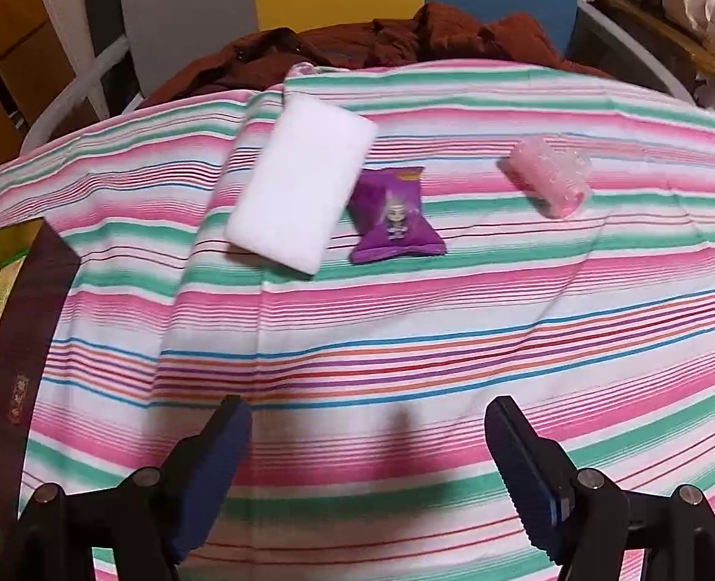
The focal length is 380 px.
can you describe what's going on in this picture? a table covered in a colorful striped cloth has a few small items spread out on it, with a dark box edge at the left. two dark gripper fingers reach in from the bottom, and there's a chair with some reddish brown fabric behind the table.
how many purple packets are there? there's just one purple packet.
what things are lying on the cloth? a white block, a purple packet, a pink cylinder and a dark box
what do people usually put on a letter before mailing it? a postage stamp
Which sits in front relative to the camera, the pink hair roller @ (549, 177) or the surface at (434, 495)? The surface at (434, 495).
